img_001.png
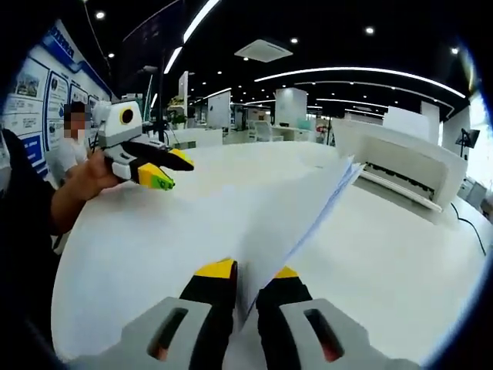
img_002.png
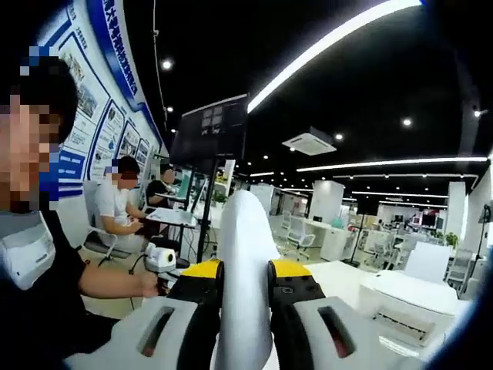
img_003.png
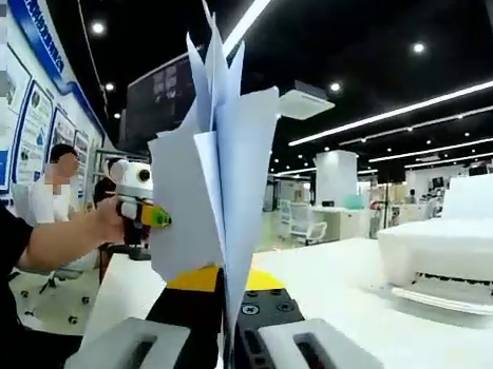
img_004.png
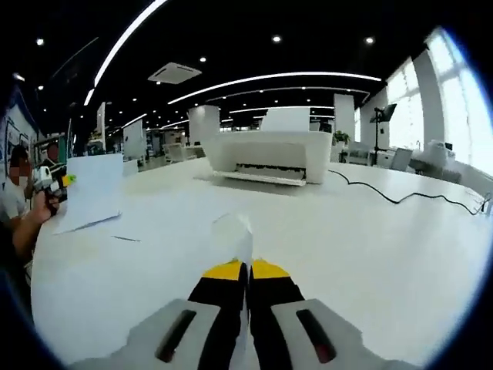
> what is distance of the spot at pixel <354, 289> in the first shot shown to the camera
Around 0.092 meters
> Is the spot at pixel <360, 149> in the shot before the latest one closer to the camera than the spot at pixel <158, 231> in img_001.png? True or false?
False
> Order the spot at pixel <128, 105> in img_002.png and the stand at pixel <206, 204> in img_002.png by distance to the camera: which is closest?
The stand at pixel <206, 204> in img_002.png
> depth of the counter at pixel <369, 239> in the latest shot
Around 0.172 meters
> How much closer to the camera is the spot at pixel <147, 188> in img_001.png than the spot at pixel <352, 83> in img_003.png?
2.875 meters
